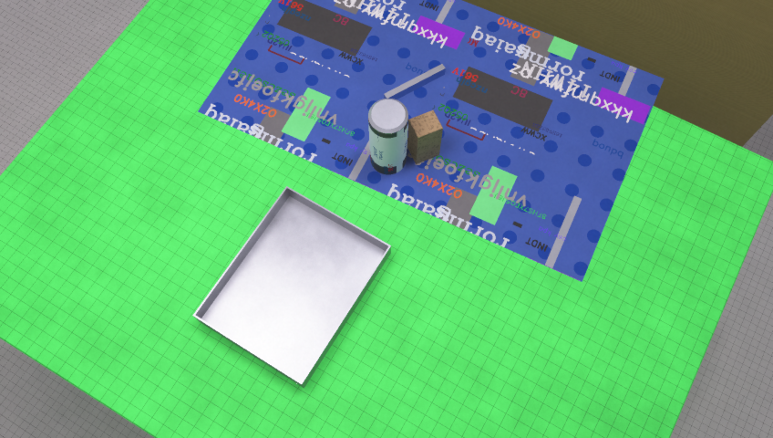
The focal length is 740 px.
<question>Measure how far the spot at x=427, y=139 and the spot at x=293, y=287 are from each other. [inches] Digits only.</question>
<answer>11.0</answer>
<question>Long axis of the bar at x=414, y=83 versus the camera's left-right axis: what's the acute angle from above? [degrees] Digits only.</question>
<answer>31</answer>
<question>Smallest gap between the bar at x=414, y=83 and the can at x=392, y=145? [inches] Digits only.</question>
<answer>2.7</answer>
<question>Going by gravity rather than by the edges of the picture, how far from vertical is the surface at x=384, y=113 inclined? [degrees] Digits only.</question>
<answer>90</answer>
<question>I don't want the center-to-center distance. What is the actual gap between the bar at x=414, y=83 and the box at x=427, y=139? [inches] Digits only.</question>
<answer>3.1</answer>
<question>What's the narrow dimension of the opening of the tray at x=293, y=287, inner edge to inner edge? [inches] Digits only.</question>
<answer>6.7</answer>
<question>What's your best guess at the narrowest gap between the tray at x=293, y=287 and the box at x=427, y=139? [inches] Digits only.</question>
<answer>5.4</answer>
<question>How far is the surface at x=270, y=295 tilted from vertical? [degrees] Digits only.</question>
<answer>90</answer>
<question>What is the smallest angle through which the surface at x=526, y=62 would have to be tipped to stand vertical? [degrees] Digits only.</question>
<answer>90</answer>
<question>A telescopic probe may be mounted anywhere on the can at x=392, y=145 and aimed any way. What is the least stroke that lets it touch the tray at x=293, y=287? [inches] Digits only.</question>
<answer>3.8</answer>
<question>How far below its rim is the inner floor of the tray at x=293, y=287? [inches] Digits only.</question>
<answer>1.1</answer>
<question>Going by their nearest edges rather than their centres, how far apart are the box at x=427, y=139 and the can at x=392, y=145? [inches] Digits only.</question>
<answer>0.3</answer>
